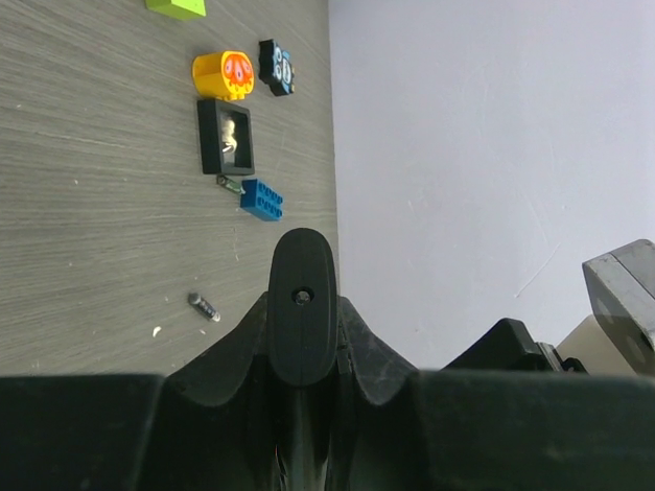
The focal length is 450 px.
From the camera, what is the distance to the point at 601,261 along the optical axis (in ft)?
0.540

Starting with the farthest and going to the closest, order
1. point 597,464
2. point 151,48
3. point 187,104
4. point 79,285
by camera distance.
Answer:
point 187,104 > point 151,48 > point 79,285 > point 597,464

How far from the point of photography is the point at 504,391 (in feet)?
0.112

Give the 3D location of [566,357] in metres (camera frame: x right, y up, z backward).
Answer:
(0.105, -0.049, -0.201)

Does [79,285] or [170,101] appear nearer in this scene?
[79,285]

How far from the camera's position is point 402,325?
32.90 inches

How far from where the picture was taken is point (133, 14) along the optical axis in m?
0.337

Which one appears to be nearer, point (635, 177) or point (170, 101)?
point (170, 101)

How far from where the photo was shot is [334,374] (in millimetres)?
83

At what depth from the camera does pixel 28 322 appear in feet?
0.816

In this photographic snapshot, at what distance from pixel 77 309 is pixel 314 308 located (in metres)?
0.247

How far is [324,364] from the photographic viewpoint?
0.084 meters

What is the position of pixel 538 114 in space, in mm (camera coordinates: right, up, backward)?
(348, 216, -754)

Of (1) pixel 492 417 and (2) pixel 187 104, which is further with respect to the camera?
(2) pixel 187 104

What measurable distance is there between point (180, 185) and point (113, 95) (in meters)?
0.094

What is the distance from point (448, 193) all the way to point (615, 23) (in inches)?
14.19

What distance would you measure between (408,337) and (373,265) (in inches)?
5.78

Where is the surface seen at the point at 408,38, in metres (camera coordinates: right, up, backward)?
(0.145, 0.369, -0.807)

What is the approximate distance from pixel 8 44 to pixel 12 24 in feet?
0.040

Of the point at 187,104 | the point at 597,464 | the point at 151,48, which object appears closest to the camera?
the point at 597,464

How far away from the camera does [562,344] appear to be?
0.670ft

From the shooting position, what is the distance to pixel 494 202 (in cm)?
78.0

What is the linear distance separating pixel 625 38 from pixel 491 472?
0.887 m
